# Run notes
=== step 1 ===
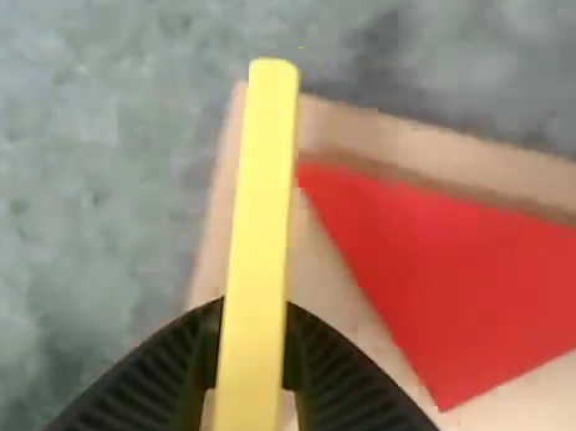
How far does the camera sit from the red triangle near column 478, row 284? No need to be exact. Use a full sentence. Measured from the camera, the red triangle near column 478, row 284 is 121 millimeters away.
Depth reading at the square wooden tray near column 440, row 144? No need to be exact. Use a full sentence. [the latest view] The estimated depth of the square wooden tray near column 440, row 144 from the camera is 119 millimeters.
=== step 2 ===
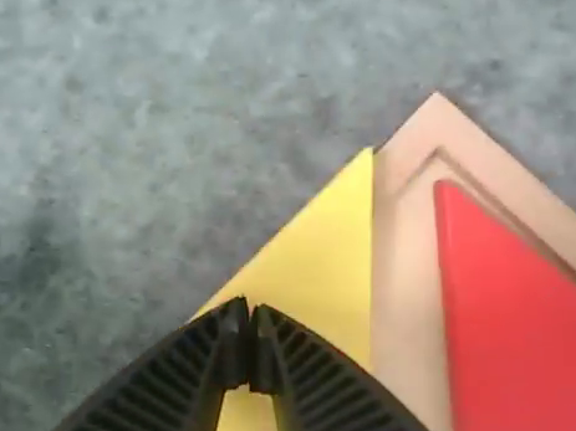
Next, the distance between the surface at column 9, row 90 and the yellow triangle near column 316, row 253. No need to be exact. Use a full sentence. distance from the surface at column 9, row 90 to the yellow triangle near column 316, row 253 is roughly 86 millimeters
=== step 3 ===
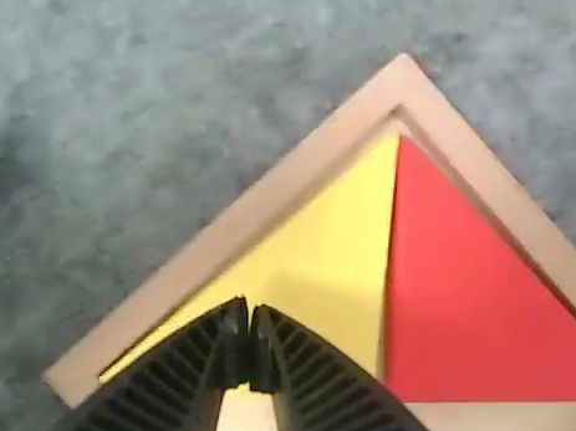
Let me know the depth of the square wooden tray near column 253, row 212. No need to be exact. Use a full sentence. The estimated depth of the square wooden tray near column 253, row 212 from the camera is 141 millimeters.
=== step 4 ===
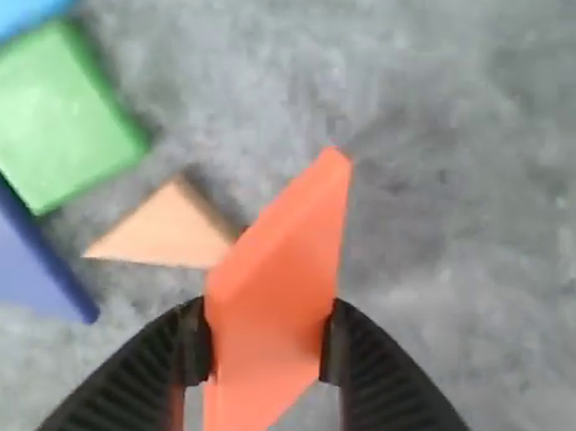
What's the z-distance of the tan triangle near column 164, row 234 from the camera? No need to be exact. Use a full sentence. The camera sees the tan triangle near column 164, row 234 at a depth of 147 millimeters.
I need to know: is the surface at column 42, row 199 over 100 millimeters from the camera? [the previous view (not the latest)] Yes
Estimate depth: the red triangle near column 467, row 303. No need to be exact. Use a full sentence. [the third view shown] The photo places the red triangle near column 467, row 303 at a depth of 142 millimeters.
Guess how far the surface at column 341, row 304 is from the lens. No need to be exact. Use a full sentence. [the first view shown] The camera depth at the surface at column 341, row 304 is 131 millimeters.
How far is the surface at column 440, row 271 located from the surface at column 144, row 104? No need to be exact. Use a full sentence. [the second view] Taking depth into account, the surface at column 440, row 271 and the surface at column 144, row 104 are 84 millimeters apart.
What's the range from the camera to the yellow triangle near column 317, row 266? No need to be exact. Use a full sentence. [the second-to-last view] From the lens, the yellow triangle near column 317, row 266 is about 141 millimeters away.
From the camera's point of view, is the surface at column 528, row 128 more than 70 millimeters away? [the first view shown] Yes
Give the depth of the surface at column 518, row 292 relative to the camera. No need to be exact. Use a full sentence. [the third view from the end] The distance from the camera to the surface at column 518, row 292 is 130 millimeters.
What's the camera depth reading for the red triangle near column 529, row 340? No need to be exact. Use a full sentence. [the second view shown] Looking through the camera, the red triangle near column 529, row 340 is about 130 millimeters away.
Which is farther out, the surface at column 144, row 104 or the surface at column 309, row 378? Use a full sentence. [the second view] Between the surface at column 144, row 104 and the surface at column 309, row 378, the greater distance from the camera belongs to the surface at column 144, row 104.
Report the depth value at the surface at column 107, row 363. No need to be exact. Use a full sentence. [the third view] The range from the camera to the surface at column 107, row 363 is 140 millimeters.
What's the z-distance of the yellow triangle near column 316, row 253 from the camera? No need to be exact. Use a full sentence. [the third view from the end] Along the camera's viewing axis, the yellow triangle near column 316, row 253 is 130 millimeters out.
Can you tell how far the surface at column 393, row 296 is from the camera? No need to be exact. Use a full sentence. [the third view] The distance between the lens and the surface at column 393, row 296 is 141 millimeters.
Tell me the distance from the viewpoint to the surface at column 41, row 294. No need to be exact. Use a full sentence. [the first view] By my estimate, the surface at column 41, row 294 is 148 millimeters from the camera.
